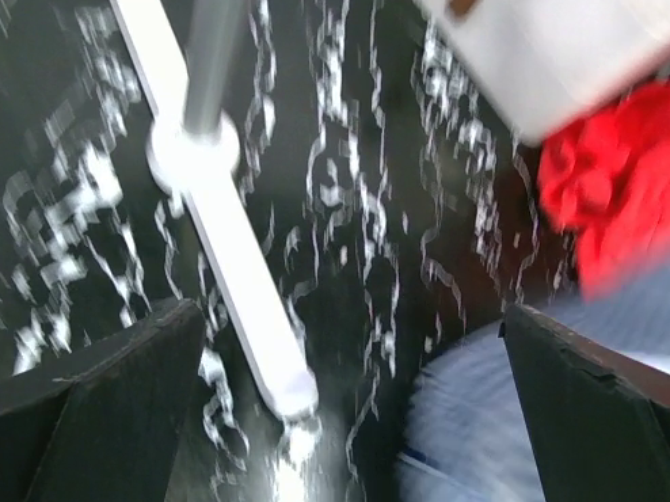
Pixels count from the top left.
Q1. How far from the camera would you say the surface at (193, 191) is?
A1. Approximately 34.9 cm

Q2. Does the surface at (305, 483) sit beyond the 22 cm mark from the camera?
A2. Yep

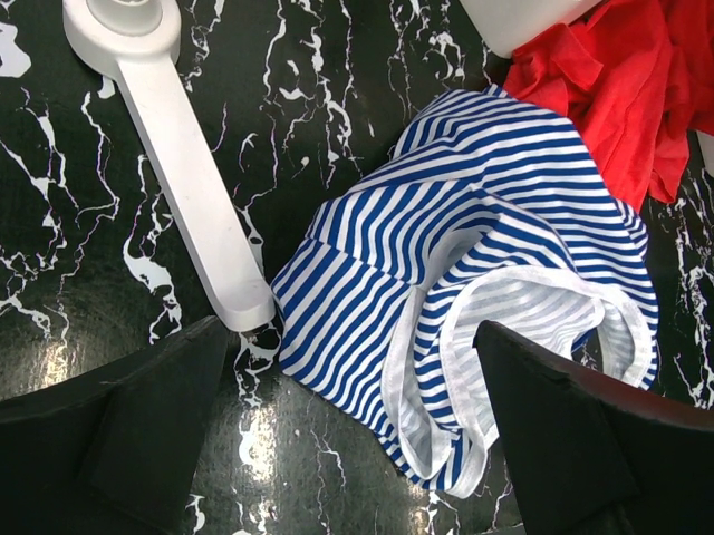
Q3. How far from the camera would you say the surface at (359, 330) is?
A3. Approximately 24.4 cm

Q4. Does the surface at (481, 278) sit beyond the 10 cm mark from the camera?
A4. Yep

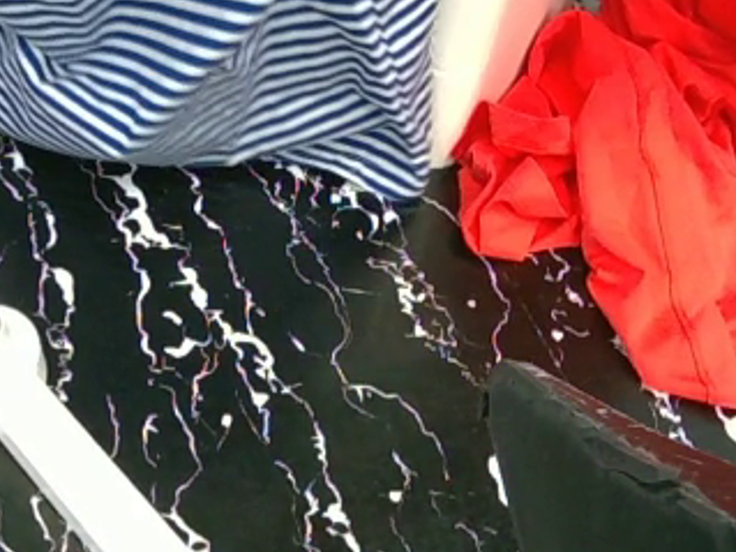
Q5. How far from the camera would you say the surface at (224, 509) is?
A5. Approximately 42.1 cm

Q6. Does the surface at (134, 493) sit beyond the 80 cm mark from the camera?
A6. Nope

